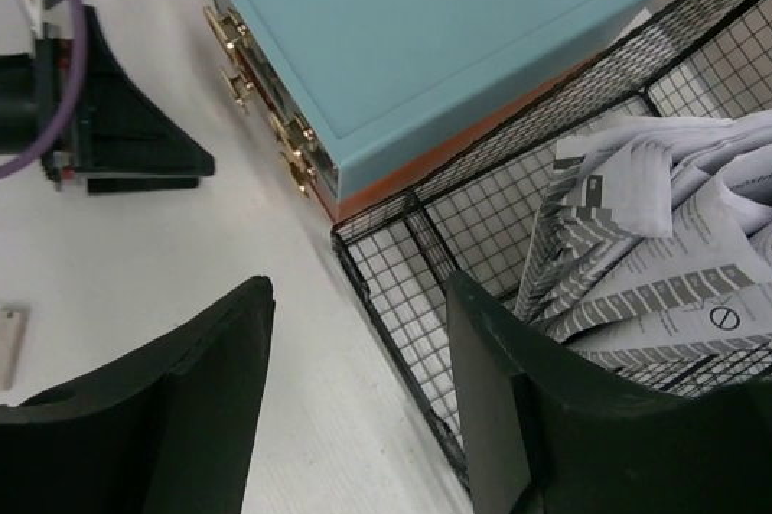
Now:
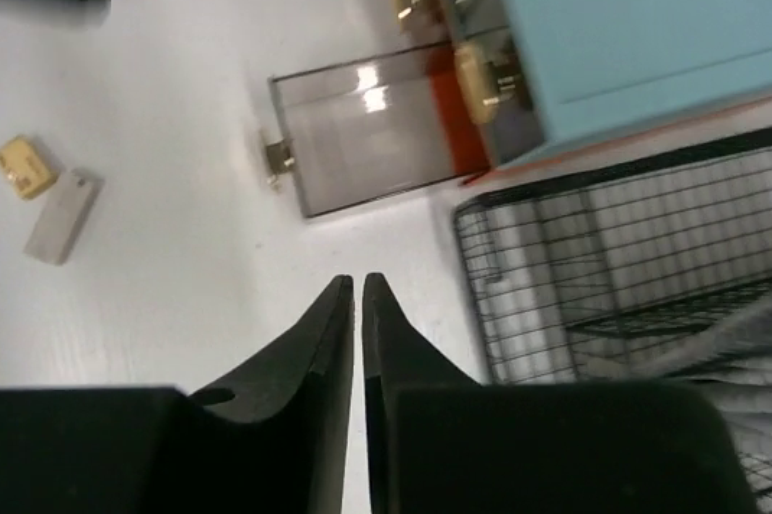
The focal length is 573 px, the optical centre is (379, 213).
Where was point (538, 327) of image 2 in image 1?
[438, 325]
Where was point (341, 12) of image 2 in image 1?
[199, 112]
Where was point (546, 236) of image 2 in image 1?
[422, 246]
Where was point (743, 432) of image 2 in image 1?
[575, 356]
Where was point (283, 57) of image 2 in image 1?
hidden
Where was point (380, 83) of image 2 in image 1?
[246, 160]
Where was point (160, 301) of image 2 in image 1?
hidden
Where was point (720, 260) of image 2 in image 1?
hidden
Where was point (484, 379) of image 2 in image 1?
[402, 384]
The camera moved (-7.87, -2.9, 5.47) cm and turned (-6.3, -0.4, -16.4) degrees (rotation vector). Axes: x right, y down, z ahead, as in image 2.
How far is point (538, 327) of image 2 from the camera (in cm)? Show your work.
In image 1: (438, 325)
Lens distortion: small
Corrected for the turn = (438, 325) rotated by (6.3, 0.4, 16.4) degrees = (416, 274)
Disparity in x = 416 - 538 = -122 px
Pixels from centre = 416 - 379 = 37 px
Depth = (focal length * move right - pixels from centre * move ahead) / disparity = (573 * (-7.87) - 37 * 5.47) / (-122) = (-4509.51 - 202.39) / (-122) = -4711.9 / (-122) = 38.6 cm
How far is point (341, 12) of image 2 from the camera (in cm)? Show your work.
In image 1: (199, 112)
Lens distortion: small
Corrected for the turn = (199, 112) rotated by (6.3, 0.4, 16.4) degrees = (244, -2)
Disparity in x = 244 - 341 = -97 px
Pixels from centre = 244 - 379 = -135 px
Depth = (focal length * move right - pixels from centre * move ahead) / disparity = (573 * (-7.87) - (-135) * 5.47) / (-97) = (-4509.51 - (-738.45)) / (-97) = -3771.06 / (-97) = 38.9 cm
